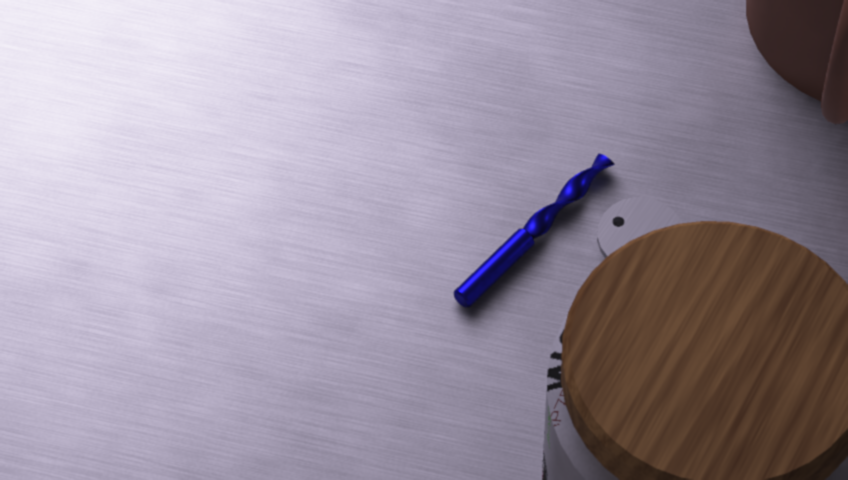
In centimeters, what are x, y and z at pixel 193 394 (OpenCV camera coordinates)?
(-7.2, 4.8, 78.2)

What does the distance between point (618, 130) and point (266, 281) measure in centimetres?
12.9

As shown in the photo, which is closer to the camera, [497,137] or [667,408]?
[667,408]

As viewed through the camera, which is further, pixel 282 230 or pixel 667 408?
pixel 282 230

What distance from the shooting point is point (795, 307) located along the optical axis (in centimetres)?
64.7

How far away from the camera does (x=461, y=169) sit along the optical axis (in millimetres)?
825

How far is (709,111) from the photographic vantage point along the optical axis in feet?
2.741

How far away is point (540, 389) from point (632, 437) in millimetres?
153

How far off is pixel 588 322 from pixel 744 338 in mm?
40

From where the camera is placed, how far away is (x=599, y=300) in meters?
0.649

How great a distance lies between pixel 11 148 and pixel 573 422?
0.883ft

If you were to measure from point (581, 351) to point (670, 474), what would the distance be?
0.041m

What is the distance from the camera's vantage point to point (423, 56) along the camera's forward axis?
849 mm

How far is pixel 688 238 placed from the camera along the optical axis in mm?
659

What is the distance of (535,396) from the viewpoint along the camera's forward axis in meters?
0.779

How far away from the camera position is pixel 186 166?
2.714 ft

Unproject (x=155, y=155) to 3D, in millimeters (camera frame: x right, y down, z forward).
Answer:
(-89, -28, 830)

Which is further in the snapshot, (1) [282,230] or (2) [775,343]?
(1) [282,230]

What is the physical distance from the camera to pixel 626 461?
62.6 centimetres

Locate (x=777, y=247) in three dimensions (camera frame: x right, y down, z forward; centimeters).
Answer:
(9.3, 0.2, 65.7)

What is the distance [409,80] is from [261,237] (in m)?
0.078
